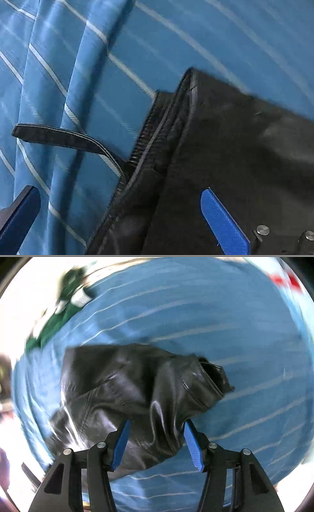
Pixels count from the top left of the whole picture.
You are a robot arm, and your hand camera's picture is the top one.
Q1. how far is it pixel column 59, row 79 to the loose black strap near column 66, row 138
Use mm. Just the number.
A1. 61

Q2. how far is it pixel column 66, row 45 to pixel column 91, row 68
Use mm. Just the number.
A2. 44

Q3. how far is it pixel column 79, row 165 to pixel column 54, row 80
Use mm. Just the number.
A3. 84

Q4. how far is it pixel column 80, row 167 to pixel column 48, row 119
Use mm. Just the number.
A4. 55

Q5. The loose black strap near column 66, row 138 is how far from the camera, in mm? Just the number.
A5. 153

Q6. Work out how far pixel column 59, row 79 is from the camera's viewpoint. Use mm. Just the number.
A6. 169

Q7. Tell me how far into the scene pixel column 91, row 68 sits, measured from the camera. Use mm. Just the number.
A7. 167

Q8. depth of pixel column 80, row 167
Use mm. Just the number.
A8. 156

